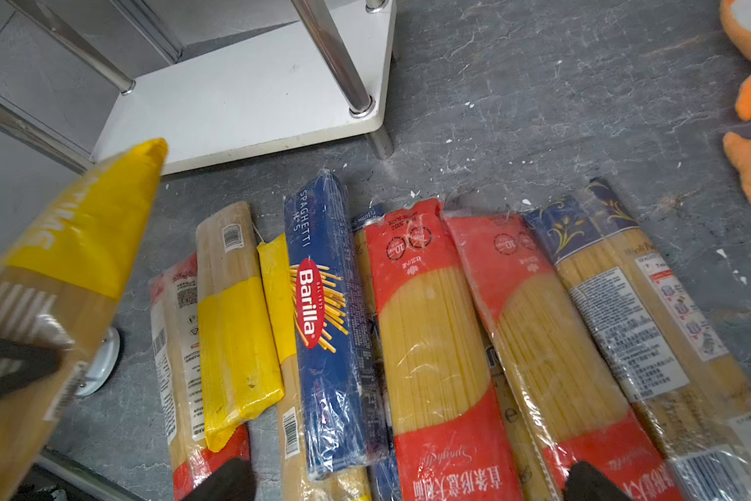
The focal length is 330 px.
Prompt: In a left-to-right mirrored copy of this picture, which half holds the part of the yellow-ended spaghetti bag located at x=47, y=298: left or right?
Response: right

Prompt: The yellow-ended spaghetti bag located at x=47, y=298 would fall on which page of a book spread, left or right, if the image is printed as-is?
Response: left

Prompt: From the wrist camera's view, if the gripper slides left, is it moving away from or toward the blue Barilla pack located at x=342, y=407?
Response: toward

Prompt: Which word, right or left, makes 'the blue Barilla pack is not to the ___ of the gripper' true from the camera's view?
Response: right

